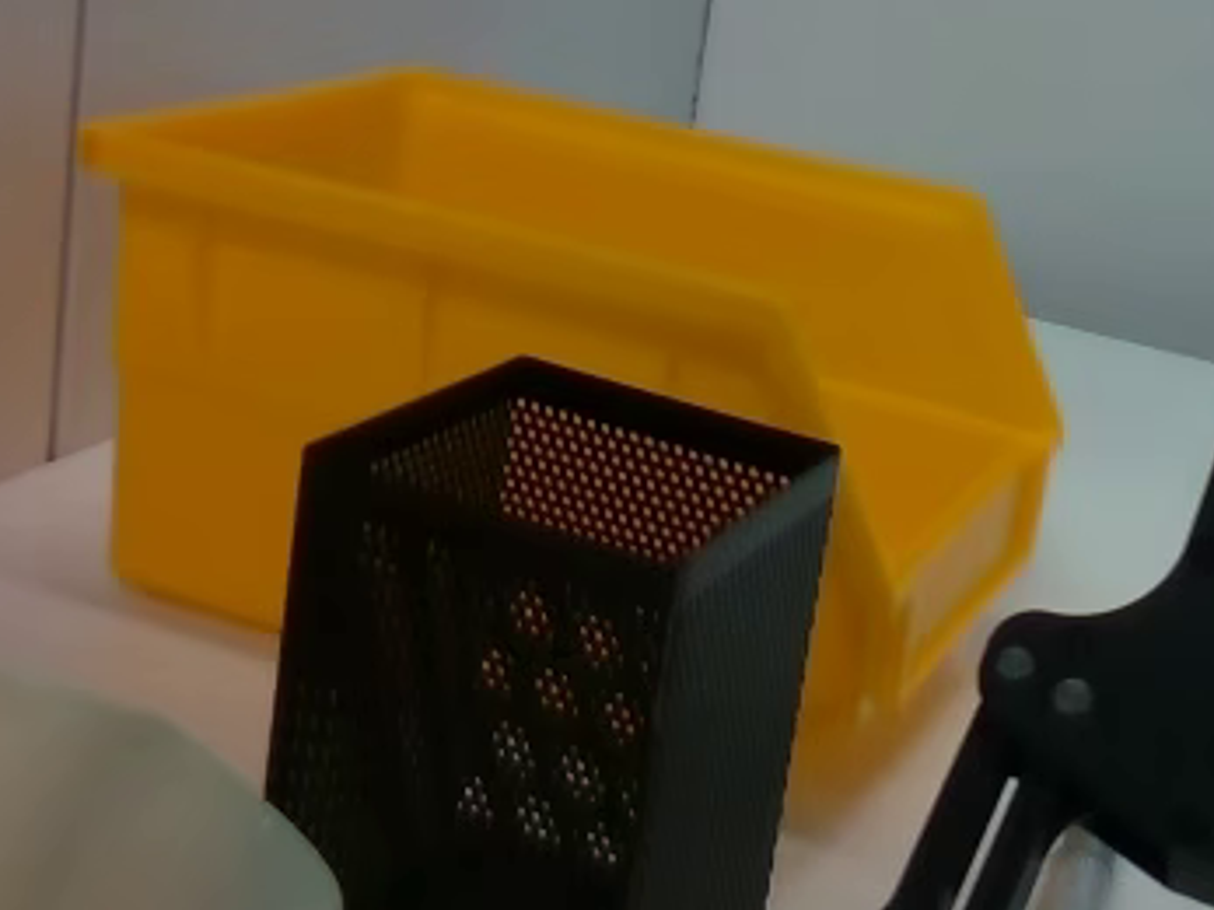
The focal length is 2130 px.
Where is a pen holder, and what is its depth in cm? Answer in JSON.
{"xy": [544, 715], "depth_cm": 35.5}
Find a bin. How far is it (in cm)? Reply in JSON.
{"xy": [516, 288], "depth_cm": 48.1}
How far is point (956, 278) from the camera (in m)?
0.585
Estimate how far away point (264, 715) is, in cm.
49.8
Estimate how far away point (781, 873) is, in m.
0.466
